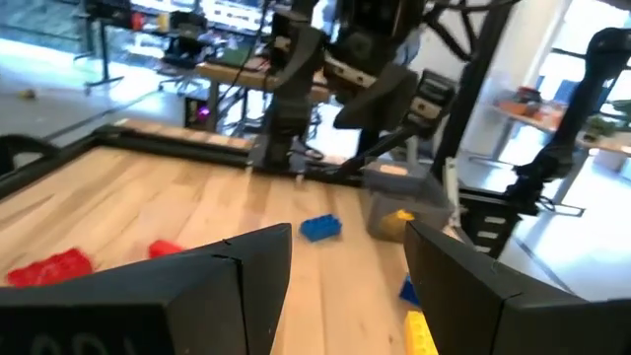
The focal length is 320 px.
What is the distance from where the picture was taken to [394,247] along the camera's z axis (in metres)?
0.53

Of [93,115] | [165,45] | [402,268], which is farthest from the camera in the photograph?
[165,45]

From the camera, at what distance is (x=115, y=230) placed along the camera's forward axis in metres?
0.43

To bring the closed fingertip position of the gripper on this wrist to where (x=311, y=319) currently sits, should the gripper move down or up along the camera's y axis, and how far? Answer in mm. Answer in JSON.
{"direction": "down", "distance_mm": 139}

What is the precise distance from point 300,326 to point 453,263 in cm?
31.4

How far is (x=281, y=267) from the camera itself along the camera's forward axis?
0.09 metres

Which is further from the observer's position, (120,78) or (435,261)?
(120,78)

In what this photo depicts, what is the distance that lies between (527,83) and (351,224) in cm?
441.0

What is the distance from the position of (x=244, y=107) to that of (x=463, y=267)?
122.43 inches

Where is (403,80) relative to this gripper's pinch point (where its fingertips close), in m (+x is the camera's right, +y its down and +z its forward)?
(0.059, -0.101, 0.150)

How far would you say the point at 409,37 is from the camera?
29.5cm

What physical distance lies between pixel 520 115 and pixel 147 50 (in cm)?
446.7

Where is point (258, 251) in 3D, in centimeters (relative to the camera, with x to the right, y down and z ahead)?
(-1.4, 1.7, 7.7)

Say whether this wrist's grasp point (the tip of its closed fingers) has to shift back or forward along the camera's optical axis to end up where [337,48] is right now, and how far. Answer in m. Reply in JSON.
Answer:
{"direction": "forward", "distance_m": 0.184}

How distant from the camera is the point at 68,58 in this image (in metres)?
4.19

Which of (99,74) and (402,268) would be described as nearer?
(402,268)

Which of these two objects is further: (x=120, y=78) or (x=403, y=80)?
(x=120, y=78)

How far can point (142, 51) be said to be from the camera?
3.97 meters

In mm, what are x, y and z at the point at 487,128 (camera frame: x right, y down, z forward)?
(2066, -636, 3890)

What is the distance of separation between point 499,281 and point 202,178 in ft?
1.98

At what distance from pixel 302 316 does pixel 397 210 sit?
9.46 inches

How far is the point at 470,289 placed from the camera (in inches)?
2.64

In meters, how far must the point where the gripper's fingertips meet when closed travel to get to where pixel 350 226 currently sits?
0.46

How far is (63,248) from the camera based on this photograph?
382mm

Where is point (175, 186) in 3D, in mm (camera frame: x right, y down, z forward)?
(-254, 11, 562)

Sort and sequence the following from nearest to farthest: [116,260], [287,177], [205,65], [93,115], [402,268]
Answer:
[116,260], [402,268], [287,177], [205,65], [93,115]

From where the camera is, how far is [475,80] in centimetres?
62.7
